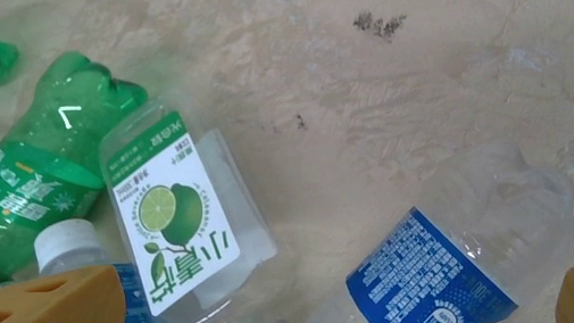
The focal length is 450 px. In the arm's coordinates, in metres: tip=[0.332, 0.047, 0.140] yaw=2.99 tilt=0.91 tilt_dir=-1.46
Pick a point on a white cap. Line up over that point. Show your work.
White cap: pixel (69, 235)
Where the gripper would land: (405, 299)
Error right in the image ~ -0.182 m
Error up in the image ~ 0.032 m
Image right, in the arm's axes = (cos(yaw), sin(yaw)) = (cos(2.99), sin(2.99)) = (-0.989, 0.151)
Image up, in the arm's axes = (-sin(yaw), cos(yaw)) = (-0.151, -0.989)
Move = error right * image right + error up * image up = -0.182 * (-0.989, 0.151) + 0.032 * (-0.151, -0.989) = (0.175, -0.059) m
New position = tip + move = (0.332, 0.047) + (0.175, -0.059) = (0.507, -0.012) m
Length of the move = sqrt(0.175**2 + (-0.059)**2) = 0.185 m
Lined up to begin with (within 0.02 m)? 0.185 >= 0.02, so no
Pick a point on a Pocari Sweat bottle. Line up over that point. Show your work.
Pocari Sweat bottle: pixel (489, 231)
Where the gripper would land: (405, 299)
Error right in the image ~ 0.031 m
Error up in the image ~ 0.022 m
Image right, in the arm's axes = (cos(yaw), sin(yaw)) = (cos(2.99), sin(2.99)) = (-0.989, 0.151)
Image up, in the arm's axes = (-sin(yaw), cos(yaw)) = (-0.151, -0.989)
Move = error right * image right + error up * image up = 0.031 * (-0.989, 0.151) + 0.022 * (-0.151, -0.989) = (-0.034, -0.017) m
New position = tip + move = (0.332, 0.047) + (-0.034, -0.017) = (0.298, 0.030) m
Length of the move = sqrt((-0.034)**2 + (-0.017)**2) = 0.038 m
Lined up to begin with (within 0.02 m)? 0.038 >= 0.02, so no
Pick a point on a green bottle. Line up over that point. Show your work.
Green bottle: pixel (39, 180)
Where the gripper would land: (405, 299)
Error right in the image ~ -0.203 m
Error up in the image ~ 0.062 m
Image right, in the arm's axes = (cos(yaw), sin(yaw)) = (cos(2.99), sin(2.99)) = (-0.989, 0.151)
Image up, in the arm's axes = (-sin(yaw), cos(yaw)) = (-0.151, -0.989)
Move = error right * image right + error up * image up = -0.203 * (-0.989, 0.151) + 0.062 * (-0.151, -0.989) = (0.191, -0.092) m
New position = tip + move = (0.332, 0.047) + (0.191, -0.092) = (0.523, -0.045) m
Length of the move = sqrt(0.191**2 + (-0.092)**2) = 0.212 m
Lined up to begin with (within 0.02 m)? 0.212 >= 0.02, so no
